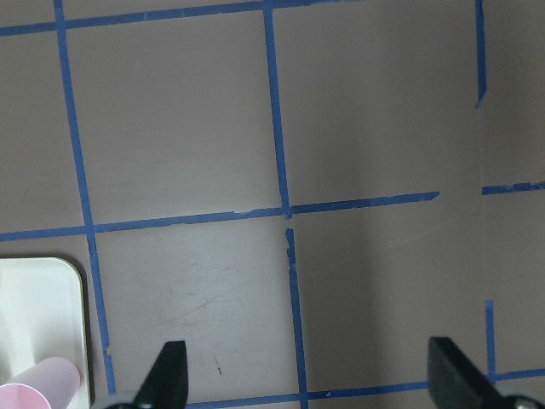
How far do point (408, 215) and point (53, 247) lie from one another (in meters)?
0.435

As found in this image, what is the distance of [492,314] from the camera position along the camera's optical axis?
0.495 m

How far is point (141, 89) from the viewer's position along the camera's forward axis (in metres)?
0.464

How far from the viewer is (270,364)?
1.638ft

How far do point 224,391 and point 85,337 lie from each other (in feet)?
0.612

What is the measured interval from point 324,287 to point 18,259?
375 mm

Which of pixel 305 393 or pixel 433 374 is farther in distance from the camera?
pixel 305 393

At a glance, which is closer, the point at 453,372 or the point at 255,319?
the point at 453,372

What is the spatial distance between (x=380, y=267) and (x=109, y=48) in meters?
0.414

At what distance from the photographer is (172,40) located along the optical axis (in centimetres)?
45.8

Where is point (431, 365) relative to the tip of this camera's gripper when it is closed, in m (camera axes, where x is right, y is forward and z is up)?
(0.044, -0.017, 0.000)

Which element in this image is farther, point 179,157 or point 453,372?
point 179,157

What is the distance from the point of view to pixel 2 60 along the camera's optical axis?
0.459 metres

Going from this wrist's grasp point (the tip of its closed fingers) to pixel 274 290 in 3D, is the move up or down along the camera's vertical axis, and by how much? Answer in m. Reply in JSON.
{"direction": "down", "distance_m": 0.048}

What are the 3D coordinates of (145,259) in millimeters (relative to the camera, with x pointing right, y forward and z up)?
(-159, 485, -65)

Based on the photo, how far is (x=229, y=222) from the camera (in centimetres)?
48.1

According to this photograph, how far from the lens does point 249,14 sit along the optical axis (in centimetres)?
45.6

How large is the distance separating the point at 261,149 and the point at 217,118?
6.3 cm

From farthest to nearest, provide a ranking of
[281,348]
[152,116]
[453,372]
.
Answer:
[281,348]
[152,116]
[453,372]

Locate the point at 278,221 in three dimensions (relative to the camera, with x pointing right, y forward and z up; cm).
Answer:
(0.5, 48.1, -1.9)

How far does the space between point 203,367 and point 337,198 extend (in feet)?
0.893

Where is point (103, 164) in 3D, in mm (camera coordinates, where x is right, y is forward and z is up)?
(-205, 472, 50)

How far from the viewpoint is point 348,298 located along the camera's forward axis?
49.1cm

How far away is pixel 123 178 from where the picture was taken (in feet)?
1.556

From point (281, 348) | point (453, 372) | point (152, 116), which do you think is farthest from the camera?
point (281, 348)

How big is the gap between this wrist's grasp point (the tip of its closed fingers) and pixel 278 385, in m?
0.382

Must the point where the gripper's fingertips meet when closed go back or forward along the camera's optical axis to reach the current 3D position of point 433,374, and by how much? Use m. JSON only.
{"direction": "back", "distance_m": 0.019}
